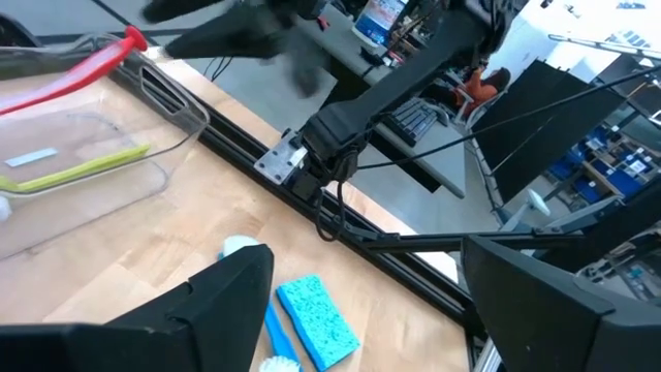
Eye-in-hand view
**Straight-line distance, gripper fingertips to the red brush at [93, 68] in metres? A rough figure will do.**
approx 0.39 m

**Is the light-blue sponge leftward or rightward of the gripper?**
Looks like left.

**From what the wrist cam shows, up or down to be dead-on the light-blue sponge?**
Down, in the camera frame.

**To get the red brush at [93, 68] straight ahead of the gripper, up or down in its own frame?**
It's up in the gripper's frame.

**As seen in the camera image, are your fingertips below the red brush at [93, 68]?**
Yes.

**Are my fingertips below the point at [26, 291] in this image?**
No.

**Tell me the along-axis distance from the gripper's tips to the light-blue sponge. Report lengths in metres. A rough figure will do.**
0.19 m forward.

